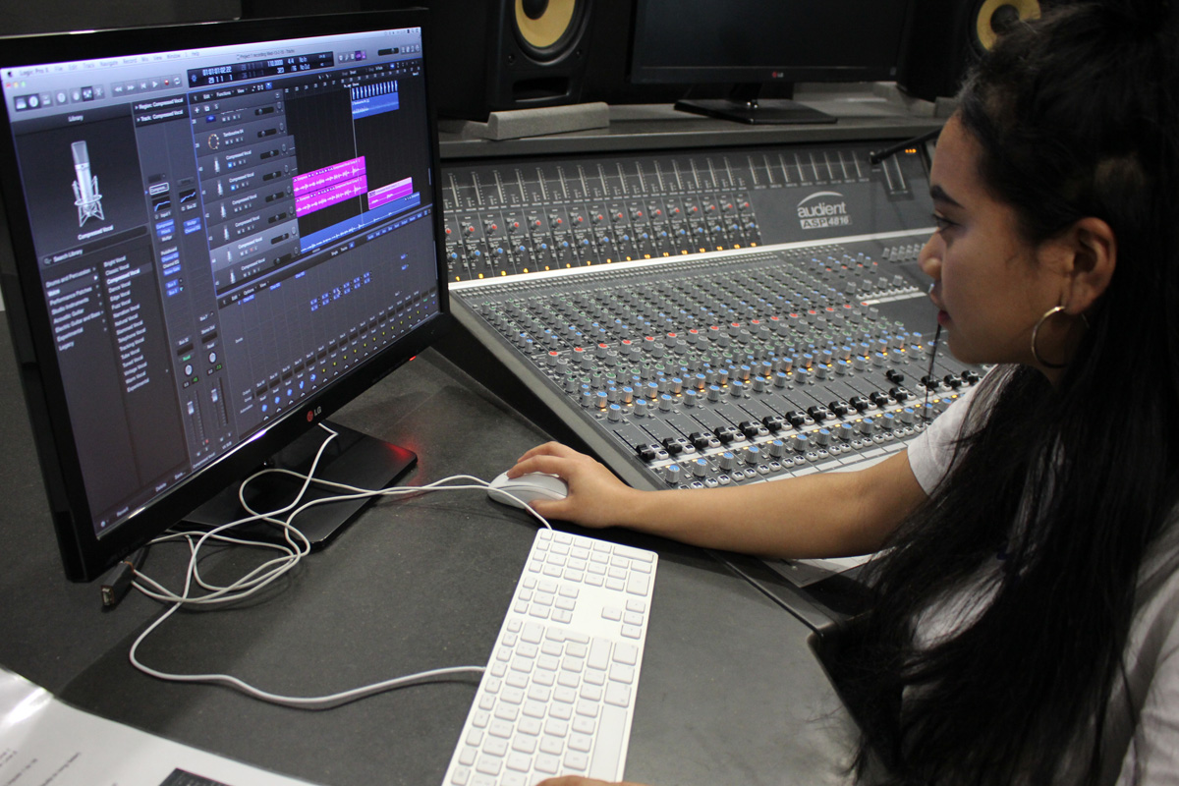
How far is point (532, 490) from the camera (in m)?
0.960
